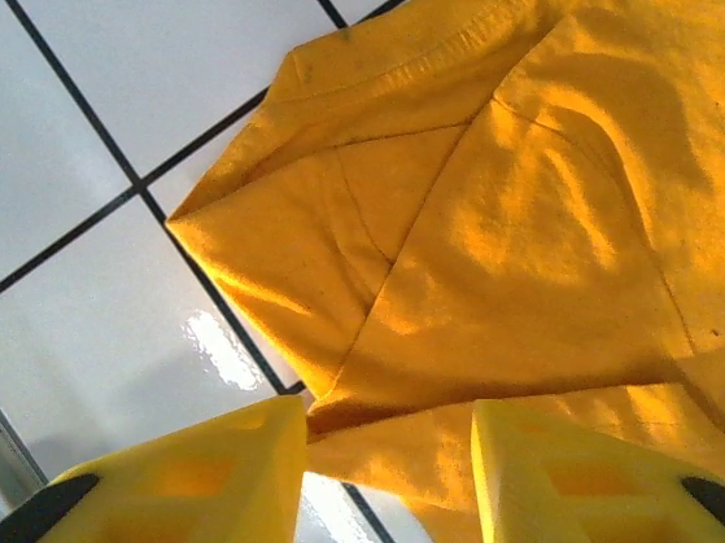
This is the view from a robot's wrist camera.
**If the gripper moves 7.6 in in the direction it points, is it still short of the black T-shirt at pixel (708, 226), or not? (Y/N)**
Black T-shirt not found

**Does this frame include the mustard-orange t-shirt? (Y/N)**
Y

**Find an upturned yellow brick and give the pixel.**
No upturned yellow brick in view

